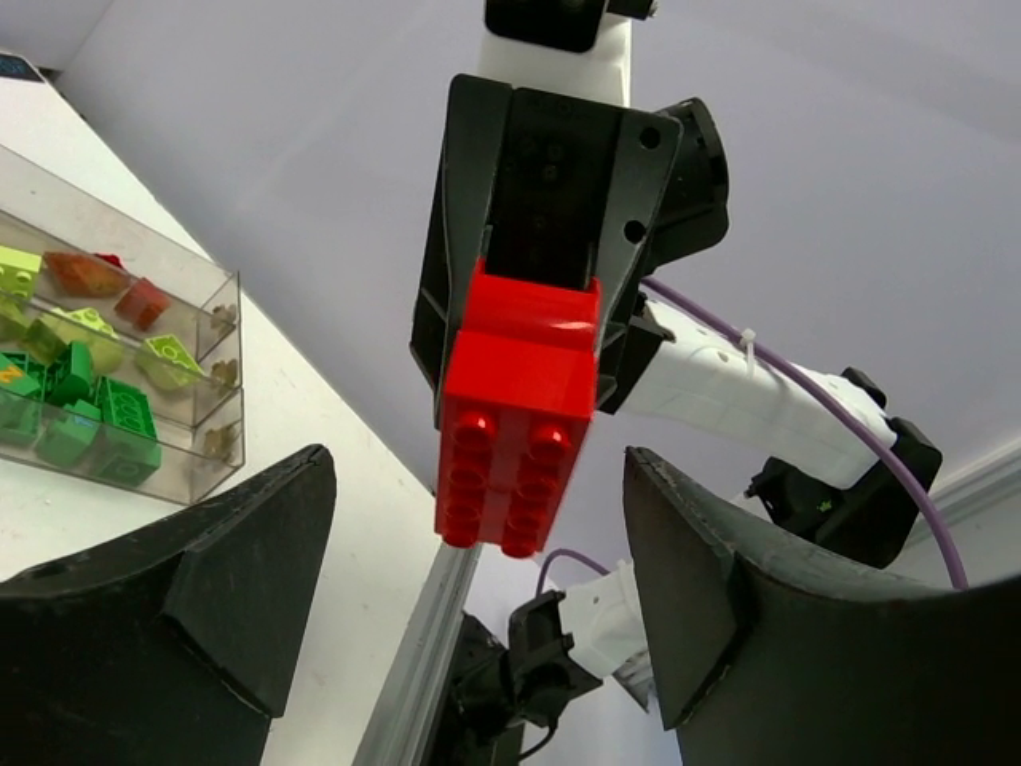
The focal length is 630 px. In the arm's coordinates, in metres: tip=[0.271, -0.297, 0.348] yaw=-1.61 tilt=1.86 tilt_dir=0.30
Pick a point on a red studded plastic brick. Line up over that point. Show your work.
Red studded plastic brick: at (519, 386)
Going straight down, the gripper lands at: (476, 459)
Error right in the picture ≈ -0.011 m (as if seen from straight overhead; perspective puts the point's pixel right of the landing spot)
Error up in the picture ≈ -0.008 m (as if seen from straight overhead; perspective puts the point's pixel above the landing spot)
Picture right, in the arm's axes = (cos(yaw), sin(yaw)) = (cos(-1.61), sin(-1.61)) = (-0.039, -0.999)
Picture up, in the arm's axes = (-sin(yaw), cos(yaw)) = (0.999, -0.039)
Move = error right × picture right + error up × picture up = -0.011 × (-0.039, -0.999) + (-0.008) × (0.999, -0.039) = (-0.008, 0.011) m
New position = tip + move = (0.271, -0.297) + (-0.008, 0.011) = (0.263, -0.286) m
Distance to move = √((-0.008)² + 0.011²) = 0.014 m
Lined up already (within 0.02 m)? 0.014 < 0.02, so yes
